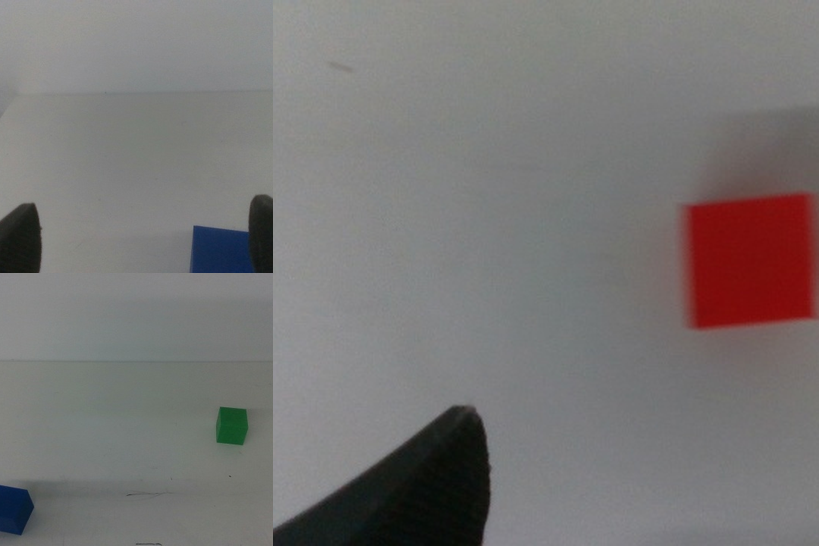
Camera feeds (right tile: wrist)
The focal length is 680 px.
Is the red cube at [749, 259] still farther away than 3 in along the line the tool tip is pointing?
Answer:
Yep
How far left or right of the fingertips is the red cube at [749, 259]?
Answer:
Right: 28 mm
